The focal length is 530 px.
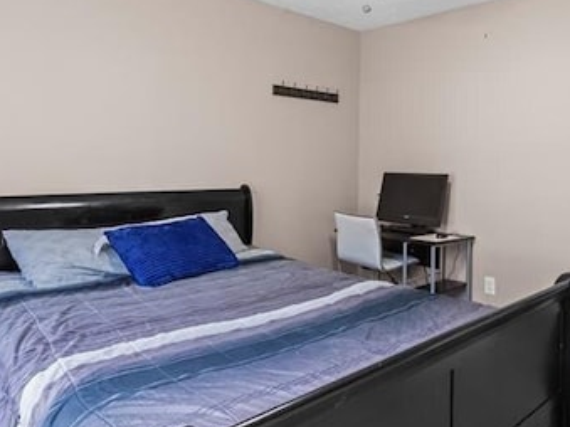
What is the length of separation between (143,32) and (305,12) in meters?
1.36

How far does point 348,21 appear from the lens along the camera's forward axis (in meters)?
4.20

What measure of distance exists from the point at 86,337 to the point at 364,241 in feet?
6.94

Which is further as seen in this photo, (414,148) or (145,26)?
(414,148)

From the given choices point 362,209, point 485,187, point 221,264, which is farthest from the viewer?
point 362,209

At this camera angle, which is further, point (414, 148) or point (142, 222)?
point (414, 148)

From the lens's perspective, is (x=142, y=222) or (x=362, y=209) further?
(x=362, y=209)

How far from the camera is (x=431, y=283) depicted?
12.0 feet

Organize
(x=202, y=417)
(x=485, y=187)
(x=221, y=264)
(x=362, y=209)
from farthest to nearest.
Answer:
(x=362, y=209)
(x=485, y=187)
(x=221, y=264)
(x=202, y=417)

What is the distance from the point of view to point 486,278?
3.74m

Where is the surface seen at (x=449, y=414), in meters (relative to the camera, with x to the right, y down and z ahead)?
(0.48, 0.57, 1.53)

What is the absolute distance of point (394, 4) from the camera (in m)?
3.71

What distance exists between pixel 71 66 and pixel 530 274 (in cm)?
314

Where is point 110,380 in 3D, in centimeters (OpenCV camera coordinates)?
(-46, 44, 151)

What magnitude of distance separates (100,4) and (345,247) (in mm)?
2229

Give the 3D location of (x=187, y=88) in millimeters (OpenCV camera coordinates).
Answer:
(-631, -830, 3467)

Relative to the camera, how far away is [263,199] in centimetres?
396

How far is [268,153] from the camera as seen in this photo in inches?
156

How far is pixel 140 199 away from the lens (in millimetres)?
3218

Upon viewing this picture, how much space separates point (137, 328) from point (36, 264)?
875mm

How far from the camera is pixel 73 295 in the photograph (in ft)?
7.93

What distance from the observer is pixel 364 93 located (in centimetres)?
453

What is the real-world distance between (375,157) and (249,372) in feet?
10.5
